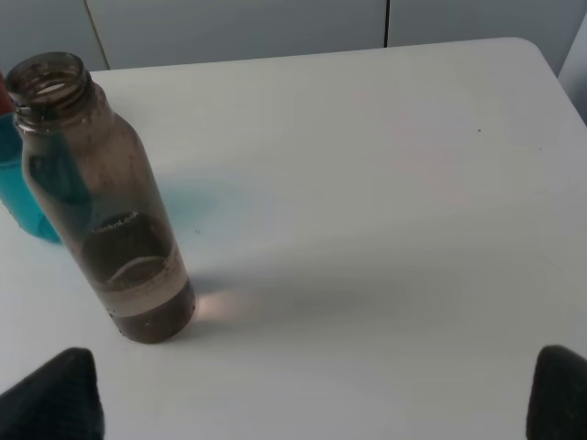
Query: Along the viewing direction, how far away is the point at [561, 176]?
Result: 51 centimetres
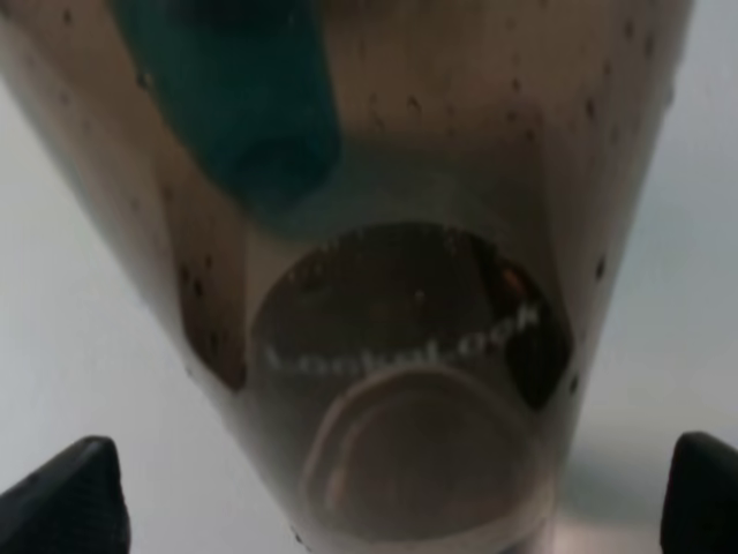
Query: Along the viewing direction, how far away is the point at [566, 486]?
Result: 19 centimetres
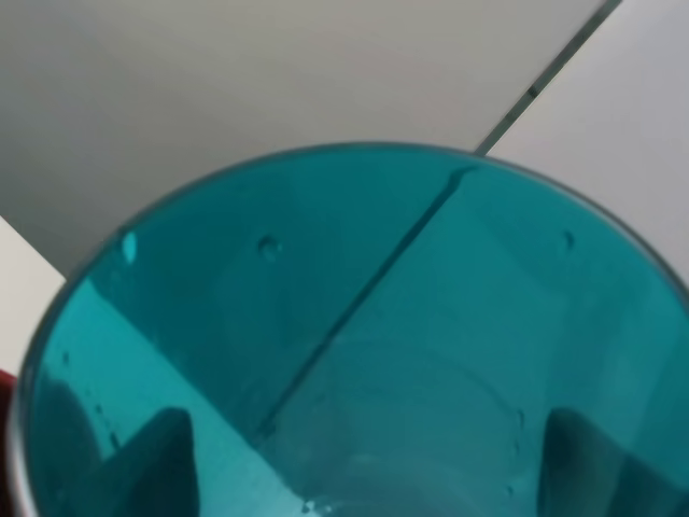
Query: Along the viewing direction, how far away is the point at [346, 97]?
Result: 37 centimetres
